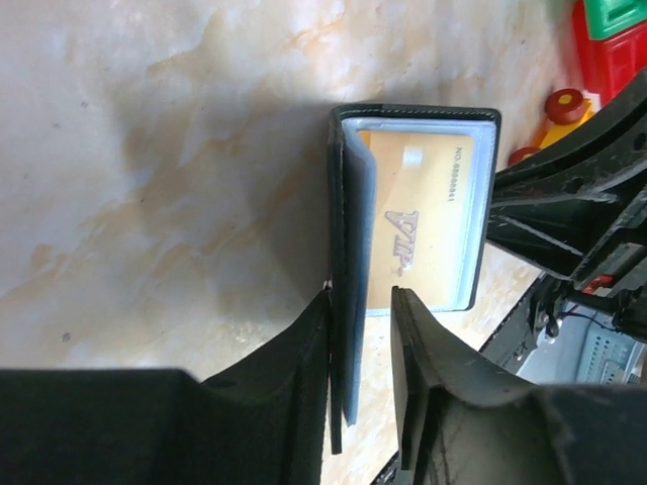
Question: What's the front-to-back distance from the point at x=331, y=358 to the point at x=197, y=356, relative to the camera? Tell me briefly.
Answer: Roughly 2.9 cm.

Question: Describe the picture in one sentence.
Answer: A black gripper reaches toward a dark-edged card holder with a gold card in a clear sleeve, on a marble-patterned surface, with a colorful plastic toy and another black mechanical arm at the right.

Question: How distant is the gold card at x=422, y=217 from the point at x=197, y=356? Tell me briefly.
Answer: Looks like 10.9 cm.

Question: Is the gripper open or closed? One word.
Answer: Open

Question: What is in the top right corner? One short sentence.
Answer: It is a colorful plastic toy with red, green and yellow parts.

